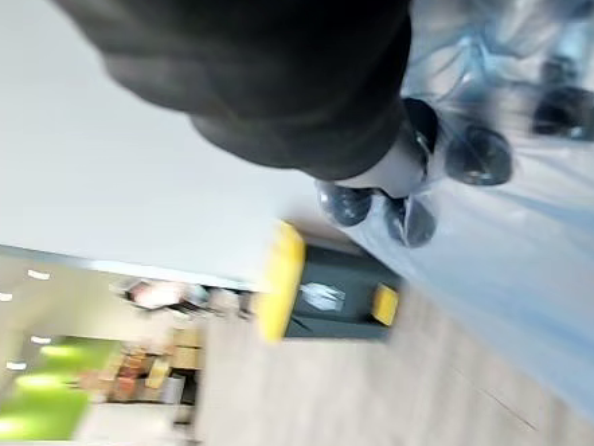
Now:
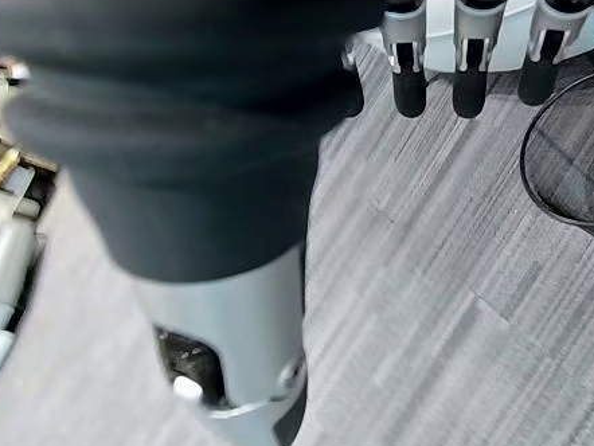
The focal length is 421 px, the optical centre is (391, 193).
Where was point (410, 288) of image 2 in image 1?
out of view
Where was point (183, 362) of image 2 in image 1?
on the gripper
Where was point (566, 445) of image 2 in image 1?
out of view
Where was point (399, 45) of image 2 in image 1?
moved
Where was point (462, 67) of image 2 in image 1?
moved
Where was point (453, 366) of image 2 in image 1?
out of view
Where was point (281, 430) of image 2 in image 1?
on the gripper
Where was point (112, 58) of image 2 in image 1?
on the gripper
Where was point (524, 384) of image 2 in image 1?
out of view
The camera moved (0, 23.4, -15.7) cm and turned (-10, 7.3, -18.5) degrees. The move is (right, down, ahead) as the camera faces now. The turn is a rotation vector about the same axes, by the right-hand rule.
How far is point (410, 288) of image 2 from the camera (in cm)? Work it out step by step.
Same point in image 1: out of view, so can't triangulate
Depth by eye ≈ 89.4 cm
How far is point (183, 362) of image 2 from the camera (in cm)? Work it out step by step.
Same point in image 1: it moves with the camera, so can't triangulate
Depth by eye ≈ 7.0 cm
